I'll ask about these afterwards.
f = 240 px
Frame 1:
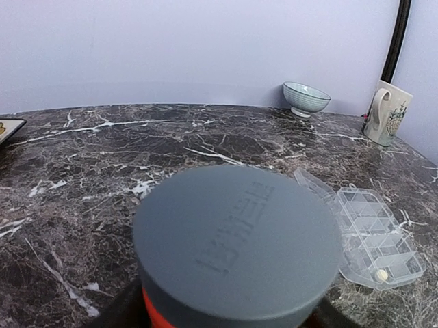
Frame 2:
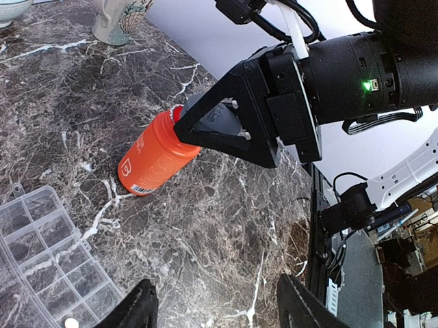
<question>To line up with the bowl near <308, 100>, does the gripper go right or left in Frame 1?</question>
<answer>Right.</answer>
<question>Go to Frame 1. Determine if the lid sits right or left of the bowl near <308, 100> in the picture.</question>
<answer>Left.</answer>
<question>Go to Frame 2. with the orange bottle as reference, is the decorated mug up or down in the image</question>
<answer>Up.</answer>
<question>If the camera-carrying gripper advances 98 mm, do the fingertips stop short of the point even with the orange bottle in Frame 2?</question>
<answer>Yes.</answer>
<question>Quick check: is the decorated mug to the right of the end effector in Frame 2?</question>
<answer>No.</answer>
